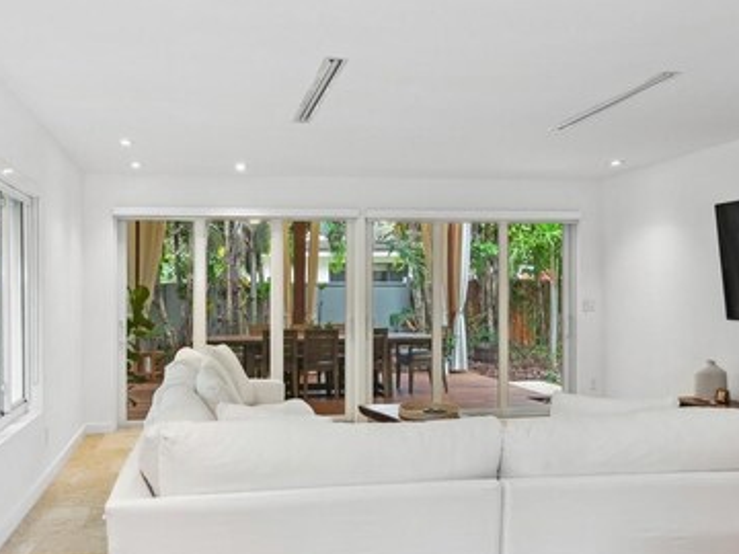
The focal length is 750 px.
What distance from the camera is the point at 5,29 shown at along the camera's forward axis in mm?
3057

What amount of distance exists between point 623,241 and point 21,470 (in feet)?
18.3

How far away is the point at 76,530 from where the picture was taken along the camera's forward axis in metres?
3.87

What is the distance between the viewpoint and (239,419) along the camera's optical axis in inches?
110

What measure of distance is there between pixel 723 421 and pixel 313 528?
4.79ft

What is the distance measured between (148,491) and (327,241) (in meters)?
5.04

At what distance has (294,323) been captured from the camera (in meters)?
7.31

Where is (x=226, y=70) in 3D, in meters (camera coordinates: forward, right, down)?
(3.69, -0.71, -1.02)

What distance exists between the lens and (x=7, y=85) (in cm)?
383

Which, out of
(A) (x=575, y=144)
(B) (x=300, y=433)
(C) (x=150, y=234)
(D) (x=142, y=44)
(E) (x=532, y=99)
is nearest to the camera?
(B) (x=300, y=433)

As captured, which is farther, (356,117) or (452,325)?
(452,325)

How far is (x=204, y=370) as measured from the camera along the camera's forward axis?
13.8ft

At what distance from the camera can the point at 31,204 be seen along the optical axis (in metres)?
4.68

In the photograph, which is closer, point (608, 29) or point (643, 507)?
point (643, 507)

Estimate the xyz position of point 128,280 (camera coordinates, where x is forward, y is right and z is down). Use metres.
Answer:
(6.90, -2.28, 0.03)

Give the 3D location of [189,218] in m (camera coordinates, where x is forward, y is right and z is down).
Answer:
(6.84, -1.67, -0.54)

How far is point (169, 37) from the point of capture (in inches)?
126

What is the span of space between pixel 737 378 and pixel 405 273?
3.02m

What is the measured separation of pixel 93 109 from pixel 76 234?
85.8 inches

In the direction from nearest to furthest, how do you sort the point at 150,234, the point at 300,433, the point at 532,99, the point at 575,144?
the point at 300,433, the point at 532,99, the point at 575,144, the point at 150,234

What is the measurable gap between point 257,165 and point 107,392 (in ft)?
8.15

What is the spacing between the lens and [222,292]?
23.2 ft
